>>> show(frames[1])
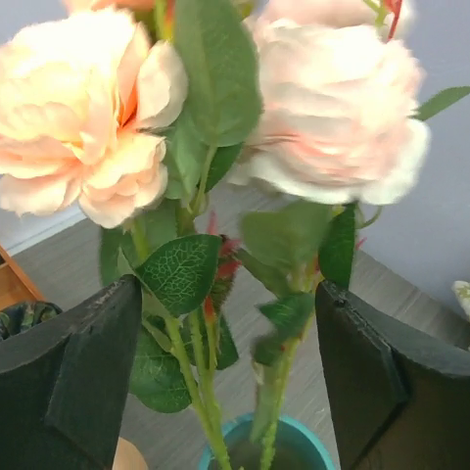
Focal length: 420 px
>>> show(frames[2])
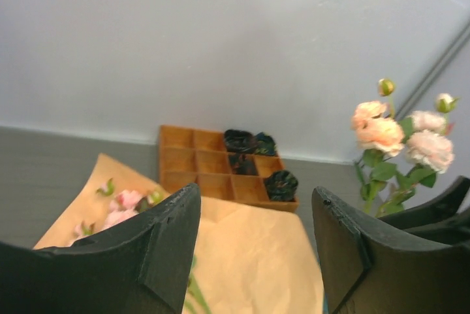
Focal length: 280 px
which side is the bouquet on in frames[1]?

Left

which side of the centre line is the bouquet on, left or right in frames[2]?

Right

